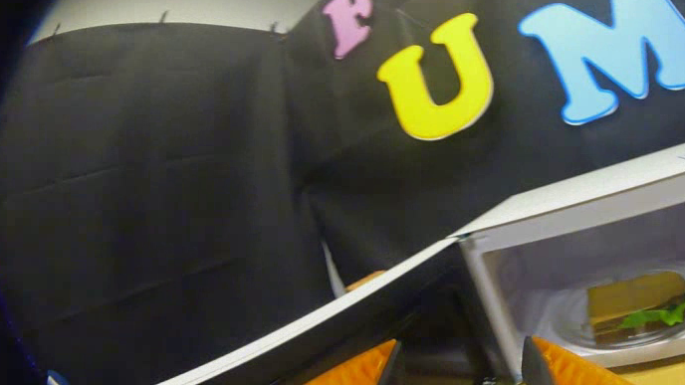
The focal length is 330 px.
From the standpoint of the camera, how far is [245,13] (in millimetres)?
1762

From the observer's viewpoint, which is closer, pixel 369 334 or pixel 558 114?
pixel 369 334

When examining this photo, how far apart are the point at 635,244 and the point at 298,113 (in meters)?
1.081

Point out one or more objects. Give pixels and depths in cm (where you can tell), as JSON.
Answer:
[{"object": "glossy door", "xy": [334, 341], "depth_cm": 20.3}, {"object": "black cloth booth wall", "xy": [144, 172]}]

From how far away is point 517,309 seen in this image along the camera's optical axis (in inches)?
13.43

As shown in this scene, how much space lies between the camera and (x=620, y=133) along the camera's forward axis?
41.2 centimetres

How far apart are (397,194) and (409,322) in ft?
2.013

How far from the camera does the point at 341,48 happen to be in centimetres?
97.9

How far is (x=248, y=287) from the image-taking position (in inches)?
35.74

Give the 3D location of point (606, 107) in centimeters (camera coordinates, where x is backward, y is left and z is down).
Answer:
(-42.5, -45.1, -19.2)

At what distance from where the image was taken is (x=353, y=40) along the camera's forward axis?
93.2cm

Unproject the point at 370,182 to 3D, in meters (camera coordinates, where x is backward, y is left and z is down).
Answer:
(-0.907, -0.078, -0.031)

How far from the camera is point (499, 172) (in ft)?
2.045

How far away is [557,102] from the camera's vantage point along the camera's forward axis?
50.1cm

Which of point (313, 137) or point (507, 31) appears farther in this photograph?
point (313, 137)

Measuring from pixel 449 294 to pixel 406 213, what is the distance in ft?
1.791

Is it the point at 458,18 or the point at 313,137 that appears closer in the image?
the point at 458,18

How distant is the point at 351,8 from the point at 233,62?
0.491m
